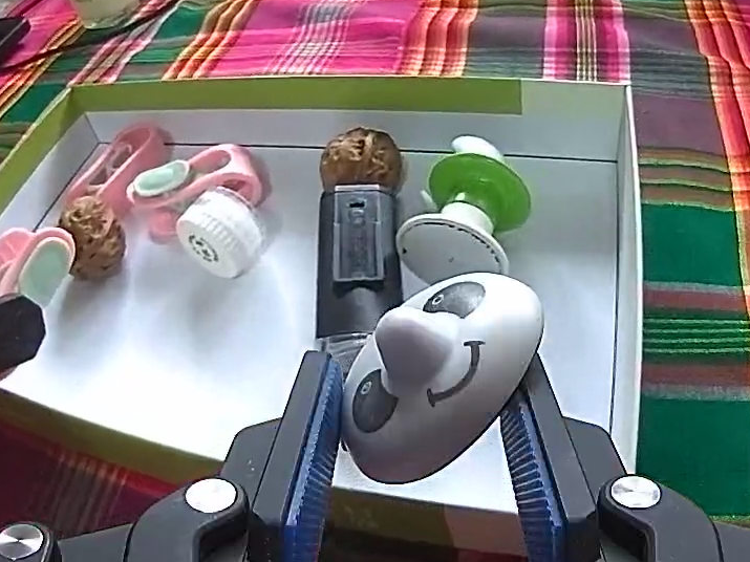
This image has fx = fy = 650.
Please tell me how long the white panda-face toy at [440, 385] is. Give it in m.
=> 0.044 metres
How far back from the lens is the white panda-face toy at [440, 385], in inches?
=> 4.1 inches
